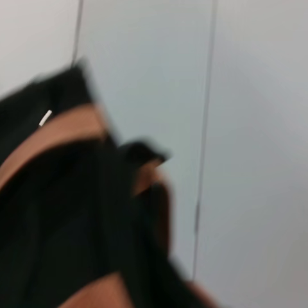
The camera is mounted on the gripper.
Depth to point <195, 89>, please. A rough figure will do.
Roughly 677 millimetres
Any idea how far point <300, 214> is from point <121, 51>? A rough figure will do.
Roughly 533 millimetres
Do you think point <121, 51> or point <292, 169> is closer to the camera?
Point <292, 169>
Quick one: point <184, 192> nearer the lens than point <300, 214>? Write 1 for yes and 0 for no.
0
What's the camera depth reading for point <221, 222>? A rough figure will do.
Roughly 597 millimetres
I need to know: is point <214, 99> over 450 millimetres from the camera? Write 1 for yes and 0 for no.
1
